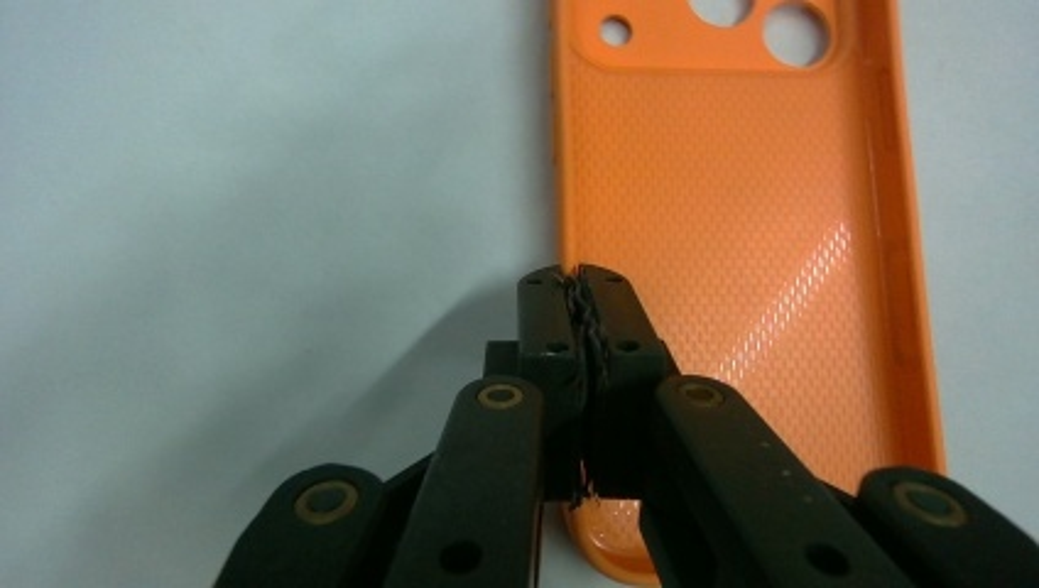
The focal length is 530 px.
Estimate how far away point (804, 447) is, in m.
0.099
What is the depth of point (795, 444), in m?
0.099
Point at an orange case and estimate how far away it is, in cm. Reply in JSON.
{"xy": [733, 165], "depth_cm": 10.4}
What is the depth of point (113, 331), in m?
0.105
